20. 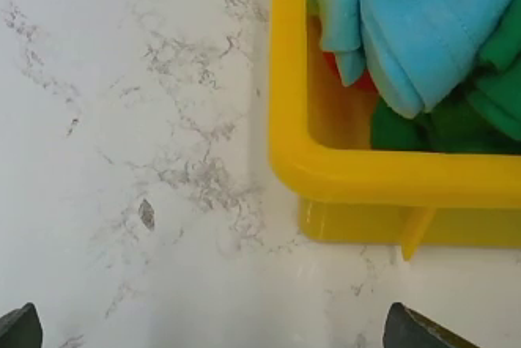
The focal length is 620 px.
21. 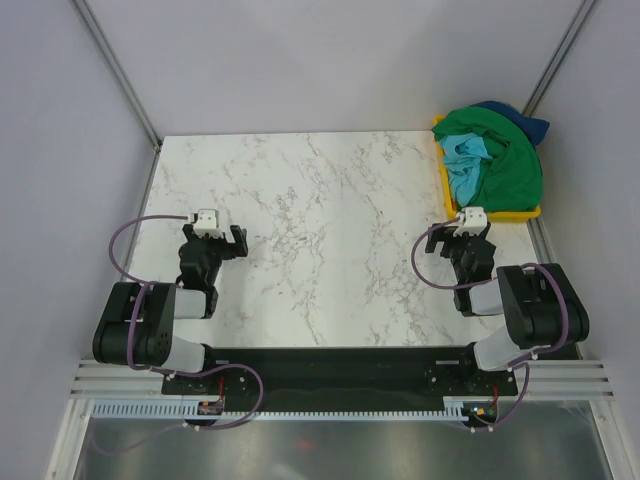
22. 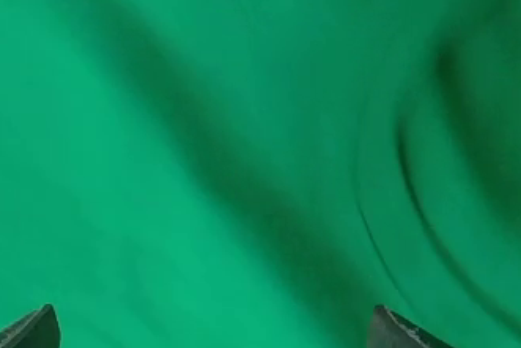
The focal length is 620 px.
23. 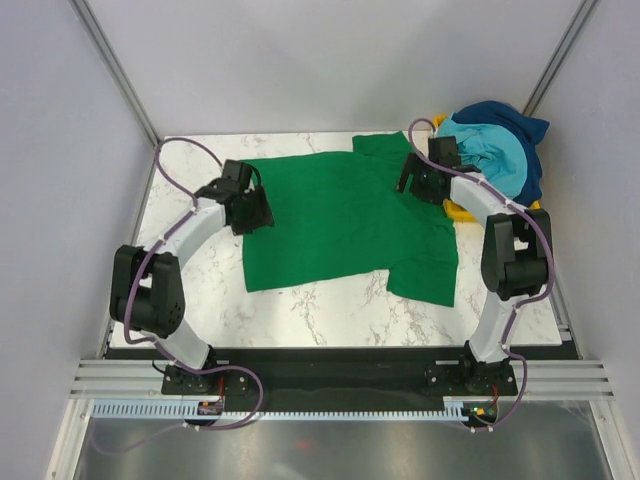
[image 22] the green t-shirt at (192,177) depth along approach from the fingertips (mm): 80
